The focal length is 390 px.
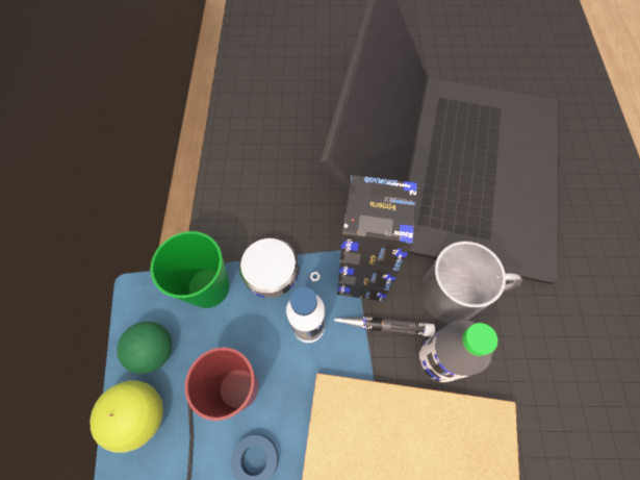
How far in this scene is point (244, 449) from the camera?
0.482m

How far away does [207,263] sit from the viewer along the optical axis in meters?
0.580

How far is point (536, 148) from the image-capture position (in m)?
0.666

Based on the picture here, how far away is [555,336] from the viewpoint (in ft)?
1.803

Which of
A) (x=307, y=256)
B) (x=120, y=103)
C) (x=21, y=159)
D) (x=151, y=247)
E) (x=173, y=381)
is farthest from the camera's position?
(x=151, y=247)

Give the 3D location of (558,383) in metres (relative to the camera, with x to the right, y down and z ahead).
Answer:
(0.319, 0.192, 0.525)

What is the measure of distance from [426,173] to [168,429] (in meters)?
0.532

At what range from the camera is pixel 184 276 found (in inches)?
22.38

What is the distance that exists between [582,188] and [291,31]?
617mm

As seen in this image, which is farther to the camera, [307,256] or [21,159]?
[21,159]

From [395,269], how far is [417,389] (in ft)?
0.570

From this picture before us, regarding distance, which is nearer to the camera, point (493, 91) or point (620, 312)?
point (620, 312)

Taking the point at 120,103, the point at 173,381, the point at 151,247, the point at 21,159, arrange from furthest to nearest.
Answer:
the point at 151,247 > the point at 120,103 > the point at 21,159 > the point at 173,381

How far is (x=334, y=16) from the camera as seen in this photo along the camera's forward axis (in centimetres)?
82.4

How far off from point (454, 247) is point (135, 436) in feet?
1.469

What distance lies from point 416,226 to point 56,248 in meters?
0.710

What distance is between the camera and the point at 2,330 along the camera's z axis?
668 millimetres

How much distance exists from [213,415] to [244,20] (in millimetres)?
760

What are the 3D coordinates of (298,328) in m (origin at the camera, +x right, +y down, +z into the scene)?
(-0.026, 0.106, 0.472)

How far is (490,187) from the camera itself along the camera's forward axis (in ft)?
2.086

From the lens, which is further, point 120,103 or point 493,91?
point 120,103

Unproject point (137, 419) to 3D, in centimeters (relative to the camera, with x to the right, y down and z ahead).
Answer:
(-21.0, 20.6, 45.4)

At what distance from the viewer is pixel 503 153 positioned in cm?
66.3
